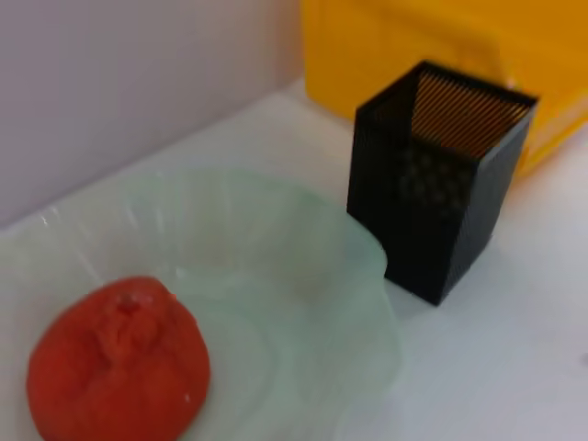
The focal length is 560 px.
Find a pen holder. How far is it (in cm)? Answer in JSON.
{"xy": [432, 184], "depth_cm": 29.2}
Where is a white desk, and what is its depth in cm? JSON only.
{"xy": [514, 359], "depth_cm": 30.8}
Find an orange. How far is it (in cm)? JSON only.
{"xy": [118, 363], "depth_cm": 24.2}
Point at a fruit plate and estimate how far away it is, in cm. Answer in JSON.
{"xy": [312, 304], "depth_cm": 32.2}
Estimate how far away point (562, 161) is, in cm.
41.9
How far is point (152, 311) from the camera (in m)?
0.25
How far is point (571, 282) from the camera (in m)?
0.34
